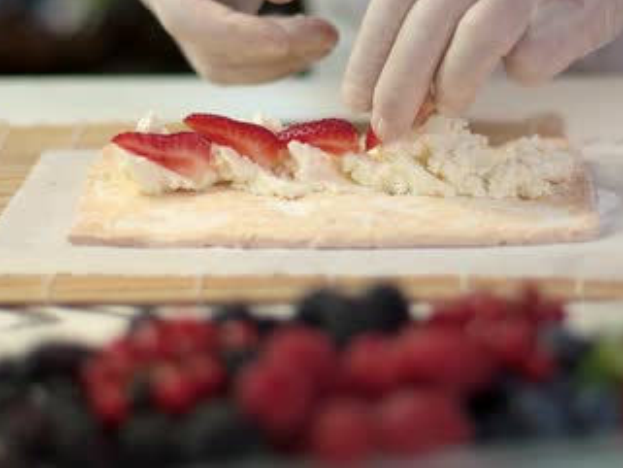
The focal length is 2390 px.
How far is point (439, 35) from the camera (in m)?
0.898
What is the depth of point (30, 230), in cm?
88.2
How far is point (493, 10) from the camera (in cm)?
89.0
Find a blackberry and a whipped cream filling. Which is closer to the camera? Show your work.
Blackberry: at (216, 434), depth ≈ 63.3 cm
Whipped cream filling: at (379, 167), depth ≈ 91.7 cm
Depths: 63.3 < 91.7
Closer to the camera: blackberry
